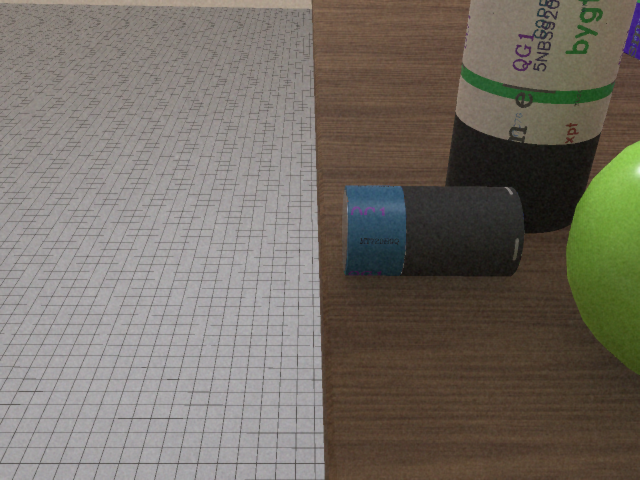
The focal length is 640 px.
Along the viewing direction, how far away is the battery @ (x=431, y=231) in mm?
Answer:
220
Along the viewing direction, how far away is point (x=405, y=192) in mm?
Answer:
227
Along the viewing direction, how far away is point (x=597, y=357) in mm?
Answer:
205
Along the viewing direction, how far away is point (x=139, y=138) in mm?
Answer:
2576
